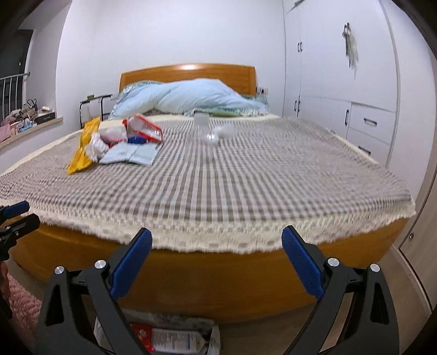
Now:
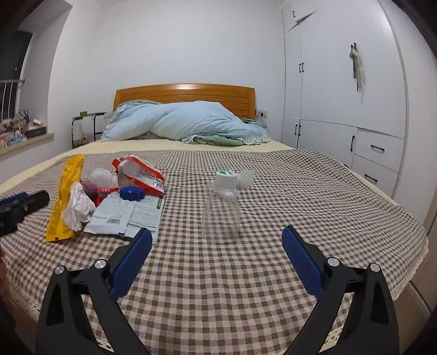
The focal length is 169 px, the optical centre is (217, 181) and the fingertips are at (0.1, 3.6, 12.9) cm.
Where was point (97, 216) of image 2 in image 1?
[110, 153]
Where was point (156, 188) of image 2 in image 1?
[155, 137]
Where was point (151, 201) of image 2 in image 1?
[151, 145]
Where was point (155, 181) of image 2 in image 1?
[155, 132]
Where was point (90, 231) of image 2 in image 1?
[104, 161]
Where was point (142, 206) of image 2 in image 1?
[144, 147]
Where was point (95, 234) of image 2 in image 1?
[107, 163]
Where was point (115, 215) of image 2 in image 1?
[123, 150]
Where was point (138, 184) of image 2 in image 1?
[142, 135]
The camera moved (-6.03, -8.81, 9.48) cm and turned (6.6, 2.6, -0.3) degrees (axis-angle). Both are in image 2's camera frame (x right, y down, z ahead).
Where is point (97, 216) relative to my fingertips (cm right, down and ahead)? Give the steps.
In image 1: (110, 153)
Lens distortion: too large to triangulate
Depth by eye ≈ 22.9 cm
Right of the camera ≈ -20.4 cm
Down from the camera ≈ 6.0 cm
Offset = (right, down, depth) − fingertips = (-20.4, 6.0, 22.9) − (0.1, 3.6, 12.9) = (-20.5, 2.4, 10.0) cm
If I closed now, would that point be between the fingertips? no
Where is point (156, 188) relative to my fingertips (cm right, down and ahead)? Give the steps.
In image 1: (155, 137)
Lens distortion: too large to triangulate
Depth by eye ≈ 34.5 cm
Right of the camera ≈ -13.0 cm
Down from the camera ≈ 1.6 cm
Offset = (right, down, depth) − fingertips = (-13.0, 1.6, 34.5) − (0.1, 3.6, 12.9) = (-13.1, -2.0, 21.6) cm
If I closed now, would that point be between the fingertips? no
